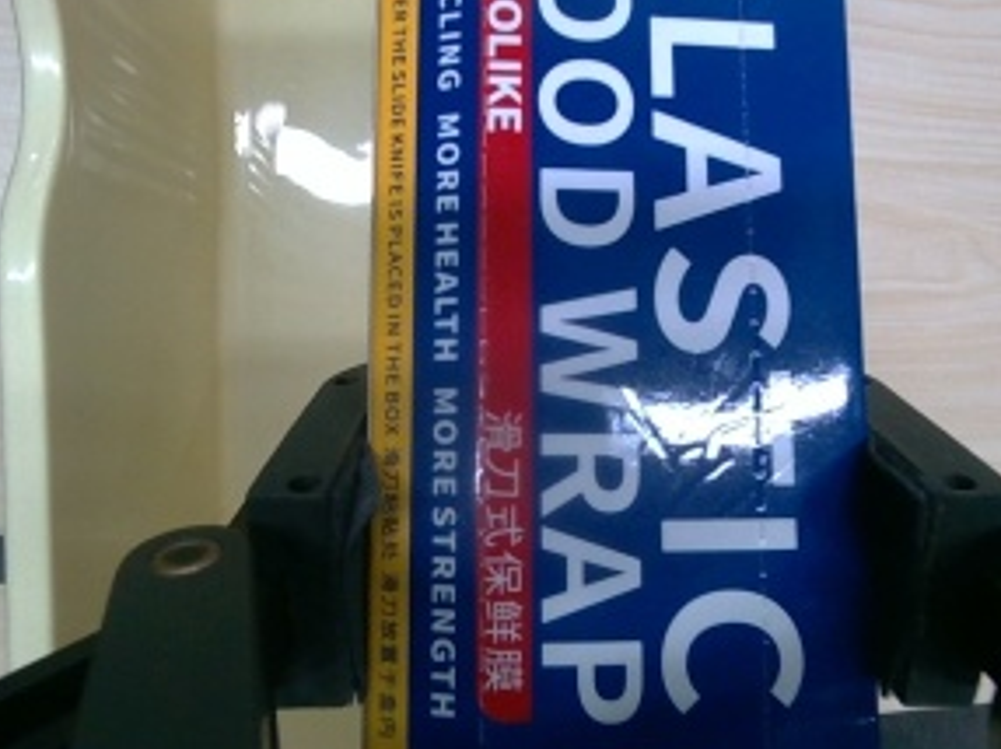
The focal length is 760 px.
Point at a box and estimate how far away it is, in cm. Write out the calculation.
Pixel: (617, 344)
Endpoints: (372, 365), (859, 365)
Size in the image = 859 - 372 = 487 px
Real size ~ 5.4 cm
Depth = focal length * real size / size in the image = 760 * 5.4 / 487 = 8.4 cm
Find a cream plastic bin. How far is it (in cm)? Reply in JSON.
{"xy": [187, 260], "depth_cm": 29.2}
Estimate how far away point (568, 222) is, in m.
0.09
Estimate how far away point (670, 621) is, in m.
0.08
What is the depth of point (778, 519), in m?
0.08
